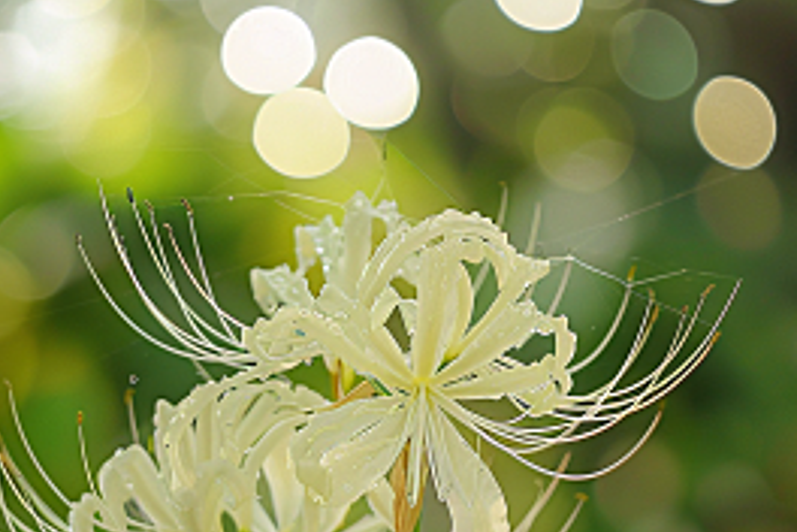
Question: Looking at this photo, what's the depth of the white spider lily at (454, 376)?
(A) 0.415 m (B) 0.861 m
Answer: A

Question: Between the curved white petal at (466, 497) and the white spider lily at (454, 376), how far is it?
(A) 0.091 m (B) 0.151 m (C) 0.033 m (D) 0.054 m
Answer: C

